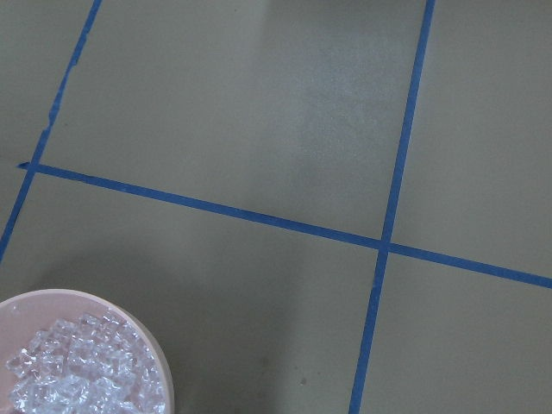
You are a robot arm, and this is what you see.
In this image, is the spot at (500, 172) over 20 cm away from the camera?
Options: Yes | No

Yes

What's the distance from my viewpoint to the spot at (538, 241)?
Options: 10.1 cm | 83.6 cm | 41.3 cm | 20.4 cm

41.3 cm

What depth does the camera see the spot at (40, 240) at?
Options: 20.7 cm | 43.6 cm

43.6 cm

